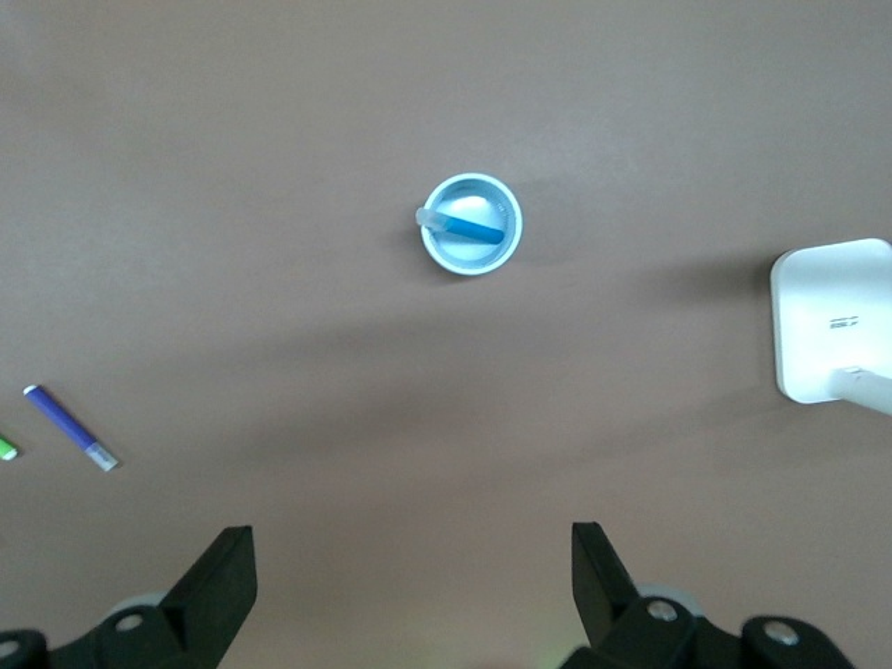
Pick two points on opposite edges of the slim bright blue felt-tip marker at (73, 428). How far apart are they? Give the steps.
Actual size ≈ 13.3 cm
Edges: (28, 386), (113, 467)
Size in the image = √((113 − 28)² + (467 − 386)²) = 117 px
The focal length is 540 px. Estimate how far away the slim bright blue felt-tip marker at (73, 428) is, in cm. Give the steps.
Depth = focal length × actual size ÷ size in the image = 540 × 13.3 ÷ 117 = 61.4 cm
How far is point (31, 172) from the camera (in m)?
0.584
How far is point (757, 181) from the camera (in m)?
0.556
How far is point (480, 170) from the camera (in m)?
0.566
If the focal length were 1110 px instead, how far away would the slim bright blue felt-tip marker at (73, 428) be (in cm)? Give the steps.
Depth = focal length × actual size ÷ size in the image = 1110 × 13.3 ÷ 117 = 126.2 cm
